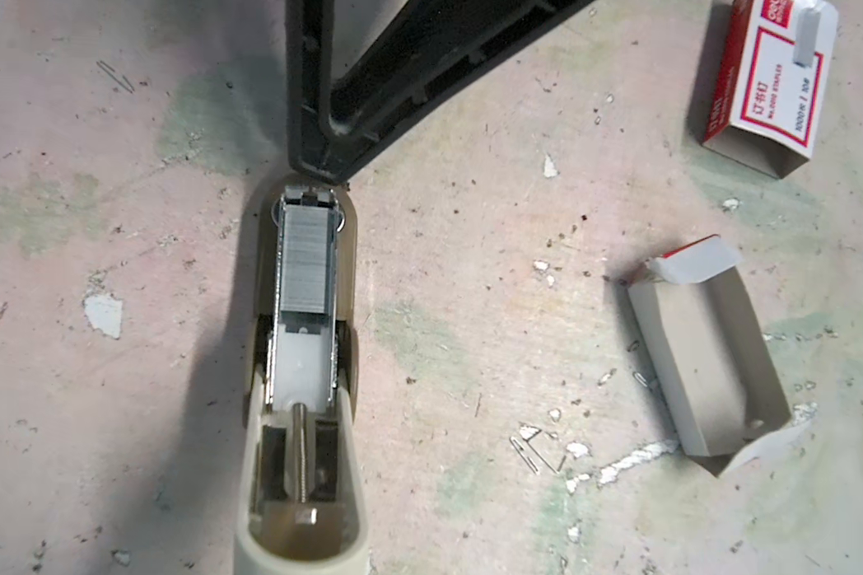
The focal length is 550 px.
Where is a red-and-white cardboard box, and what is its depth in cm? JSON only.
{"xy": [763, 117], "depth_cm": 17.0}
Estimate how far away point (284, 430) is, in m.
0.128
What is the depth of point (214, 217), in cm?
15.6
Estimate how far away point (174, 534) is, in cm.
14.6
